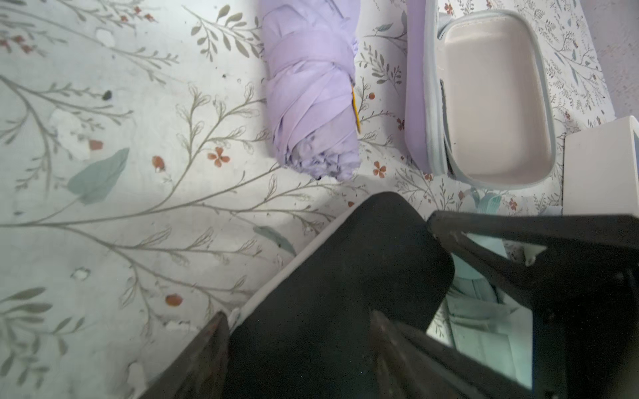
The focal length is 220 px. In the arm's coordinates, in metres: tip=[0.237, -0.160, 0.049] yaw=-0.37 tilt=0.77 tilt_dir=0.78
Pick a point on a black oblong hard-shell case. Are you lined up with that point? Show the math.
Black oblong hard-shell case: at (345, 262)
Where the gripper would land, going straight down: (284, 307)
Error right in the image ≈ 0.038 m
Error up in the image ≈ 0.022 m
Image right, in the arm's axes = (cos(yaw), sin(yaw)) = (cos(-0.37), sin(-0.37)) = (0.932, -0.362)
Image up, in the arm's axes = (-sin(yaw), cos(yaw)) = (0.362, 0.932)
Move = error right × image right + error up × image up = 0.038 × (0.932, -0.362) + 0.022 × (0.362, 0.932) = (0.043, 0.007) m
New position = tip + move = (0.237, -0.160) + (0.043, 0.007) = (0.280, -0.153) m
Length of the move = √(0.043² + 0.007²) = 0.044 m
Lined up (within 0.02 m)? 0.044 ≥ 0.02, so no
